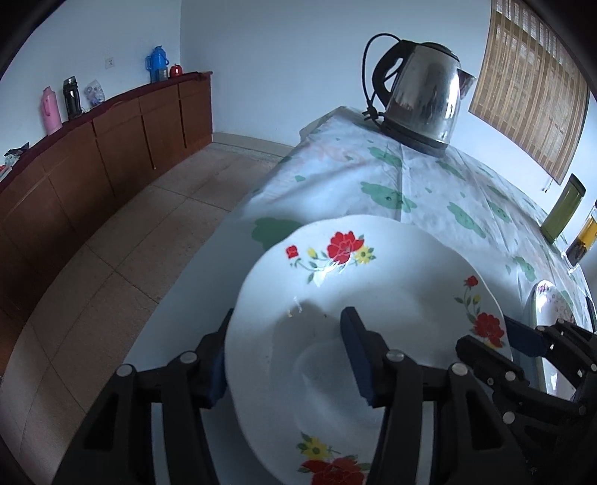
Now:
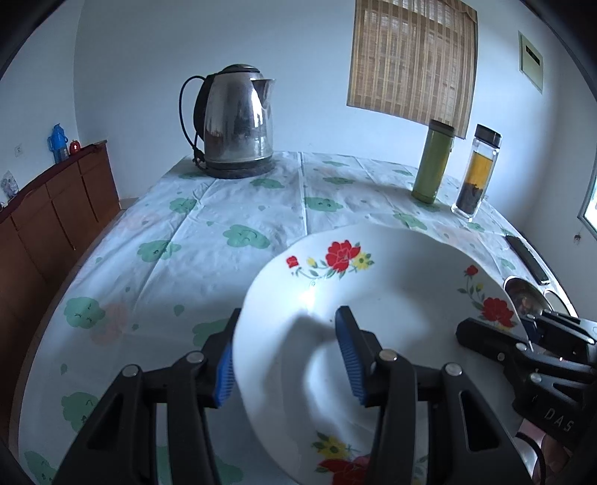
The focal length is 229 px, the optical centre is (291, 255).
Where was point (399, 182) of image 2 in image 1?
[530, 213]
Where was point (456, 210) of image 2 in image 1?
[565, 257]
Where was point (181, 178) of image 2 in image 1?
[358, 126]
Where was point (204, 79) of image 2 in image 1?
[399, 41]
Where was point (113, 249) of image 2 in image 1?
[319, 173]
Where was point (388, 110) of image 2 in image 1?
[503, 130]
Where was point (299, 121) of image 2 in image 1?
hidden
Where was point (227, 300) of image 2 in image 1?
hidden
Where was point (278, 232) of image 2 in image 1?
[486, 227]
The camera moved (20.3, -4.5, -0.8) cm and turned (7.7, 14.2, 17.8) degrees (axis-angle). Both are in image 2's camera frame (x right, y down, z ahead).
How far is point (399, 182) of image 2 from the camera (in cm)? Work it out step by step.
In image 1: (530, 213)
Lens distortion: too large to triangulate
Depth by eye ≈ 50.8 cm
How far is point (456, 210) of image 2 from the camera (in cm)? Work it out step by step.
In image 1: (565, 257)
Lens distortion: too large to triangulate
Depth by eye ≈ 41.5 cm
